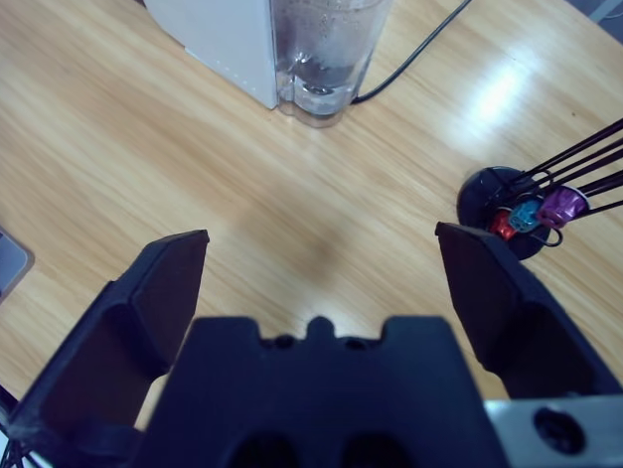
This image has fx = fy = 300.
[request] How far is the capsule stand at (480, 199) from the spot at pixel (173, 207) (meters)? Digits only.
[reply] 0.332
[request] Please compare the spot at pixel (93, 386) and the spot at pixel (173, 207) and say which is nearer to the camera.
[reply] spot at pixel (93, 386)
[request] Checking: how far is the spot at pixel (421, 55) from the spot at pixel (389, 208) (meters)? Digits only.
[reply] 0.207
[request] Estimate the real-world distance between the spot at pixel (93, 386) and the spot at pixel (390, 91). I need it in meters. Digits only.
[reply] 0.388
[request] camera to the capsule stand at (480, 199) distance pls
I need it in meters. Digits only.
[reply] 0.327
[request] How far is the spot at pixel (551, 37) from the spot at pixel (554, 106) (meters)? Digits only.
[reply] 0.112
[request] the depth at the spot at pixel (390, 91) (meters)? Digits only.
[reply] 0.361
